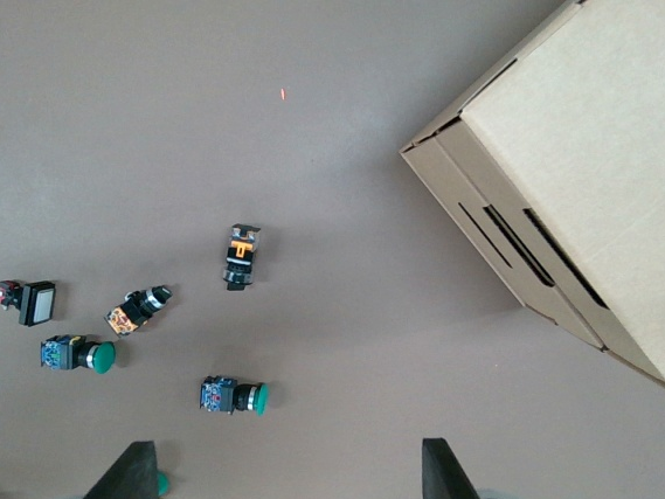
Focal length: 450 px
cardboard box pixel: <574, 175>
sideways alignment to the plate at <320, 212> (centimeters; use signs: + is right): not in the image
